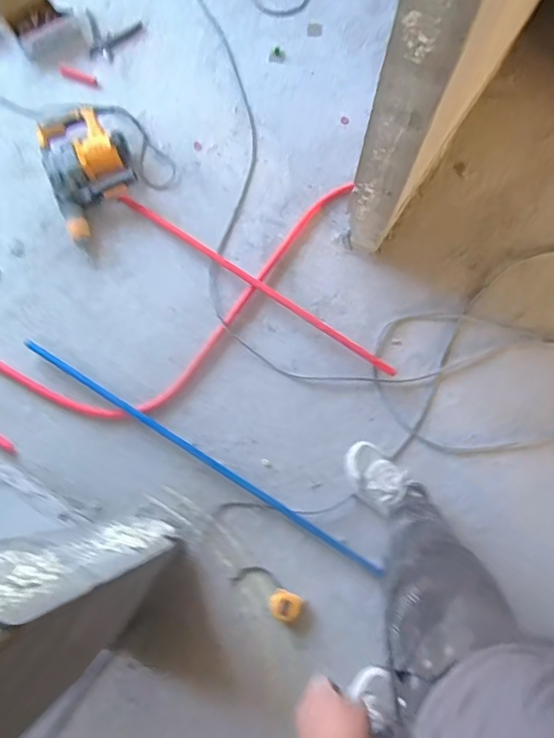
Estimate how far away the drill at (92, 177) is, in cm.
147.7
